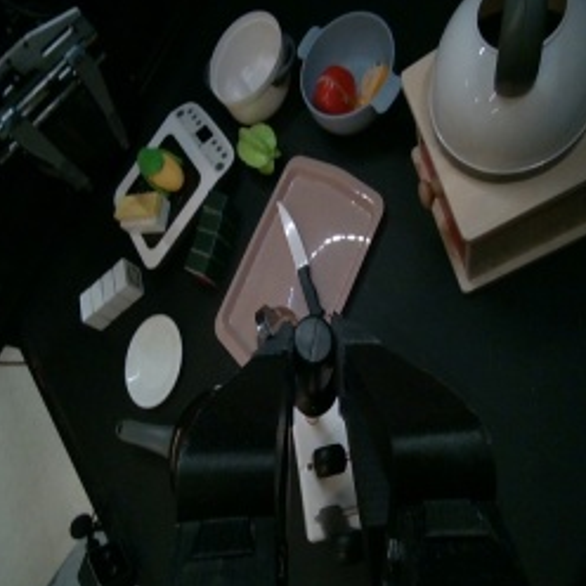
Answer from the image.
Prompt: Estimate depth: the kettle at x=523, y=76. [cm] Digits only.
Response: 23.1

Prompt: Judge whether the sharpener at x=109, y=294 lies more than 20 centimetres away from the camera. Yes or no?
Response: Yes

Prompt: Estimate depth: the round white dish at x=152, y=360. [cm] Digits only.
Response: 53.6

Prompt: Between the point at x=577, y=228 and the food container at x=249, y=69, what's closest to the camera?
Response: point at x=577, y=228

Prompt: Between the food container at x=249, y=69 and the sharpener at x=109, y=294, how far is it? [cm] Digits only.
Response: 33.5

